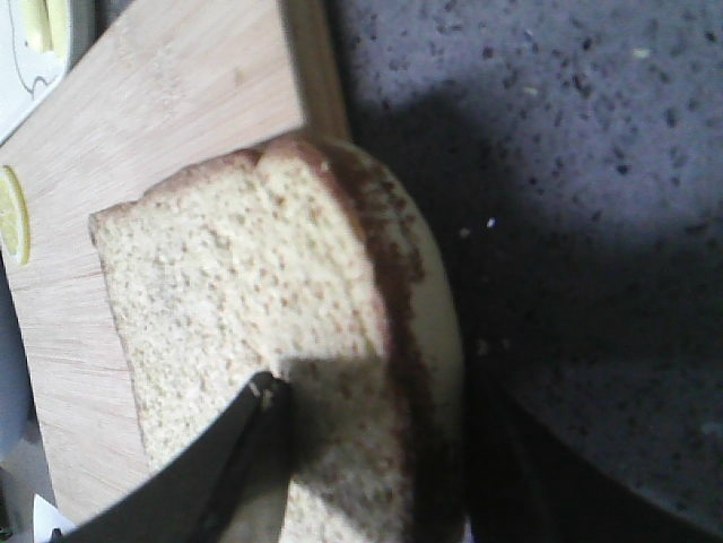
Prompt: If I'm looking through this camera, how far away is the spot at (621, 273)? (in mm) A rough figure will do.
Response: 105 millimetres

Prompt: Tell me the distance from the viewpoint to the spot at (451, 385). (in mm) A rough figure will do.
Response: 93 millimetres

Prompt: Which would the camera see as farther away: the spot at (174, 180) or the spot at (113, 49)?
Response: The spot at (113, 49)

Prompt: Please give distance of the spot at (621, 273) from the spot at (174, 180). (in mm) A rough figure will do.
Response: 108 millimetres

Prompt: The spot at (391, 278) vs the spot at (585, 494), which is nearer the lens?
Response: The spot at (585, 494)

